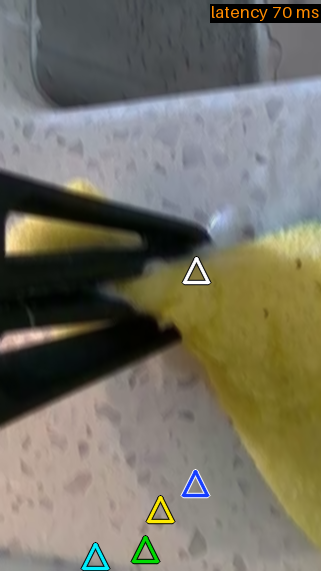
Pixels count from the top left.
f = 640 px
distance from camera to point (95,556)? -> 15.0 cm from the camera.
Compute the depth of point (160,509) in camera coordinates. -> Around 14.4 cm.
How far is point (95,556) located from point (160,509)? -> Roughly 2.0 cm in a straight line.
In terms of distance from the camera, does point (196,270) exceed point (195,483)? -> No
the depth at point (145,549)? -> About 14.5 cm from the camera.
